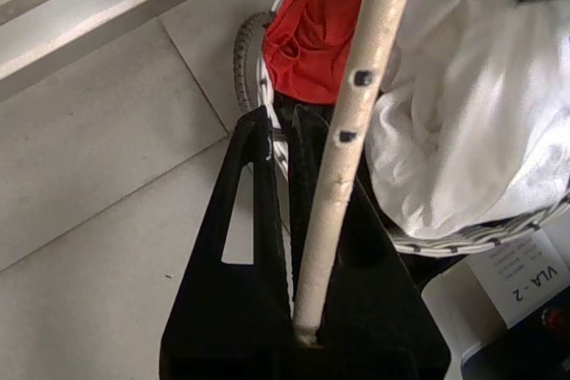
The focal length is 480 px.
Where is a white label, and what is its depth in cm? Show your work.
Position in the image: (522, 273)
Endpoints: (486, 293), (555, 249)
Size in pixels = sqrt((555 - 486)^2 + (293 - 249)^2) = 82 px
Actual size ≈ 9.9 cm
Depth = focal length * actual size / size in pixels = 480 * 9.9 / 82 = 58.0 cm
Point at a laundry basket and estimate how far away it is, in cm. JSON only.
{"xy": [476, 238], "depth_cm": 47.7}
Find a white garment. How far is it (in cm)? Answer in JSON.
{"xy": [490, 89], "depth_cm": 41.8}
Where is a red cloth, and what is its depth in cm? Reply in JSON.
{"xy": [306, 41], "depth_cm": 47.8}
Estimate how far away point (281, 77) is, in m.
0.492
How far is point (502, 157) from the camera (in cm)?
41.4
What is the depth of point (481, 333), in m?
0.550
